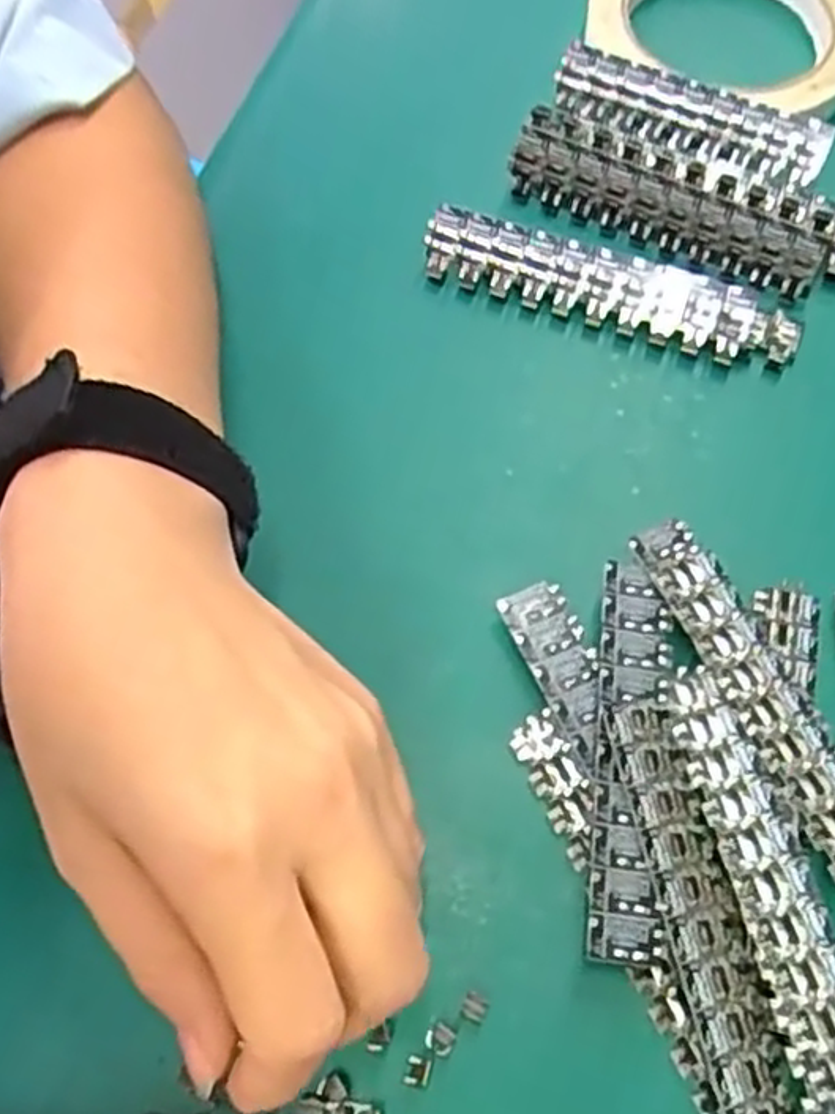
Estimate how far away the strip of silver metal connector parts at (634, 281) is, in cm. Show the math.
Opposite edges: (425, 237), (798, 346)
Actual span ≈ 12.7 cm
Span in the image = √((798 − 425)² + (346 − 237)²) = 389 px
Focal length ≈ 1030 px
Depth = focal length × actual span / span in the image = 1030 × 12.7 / 389 = 33.6 cm
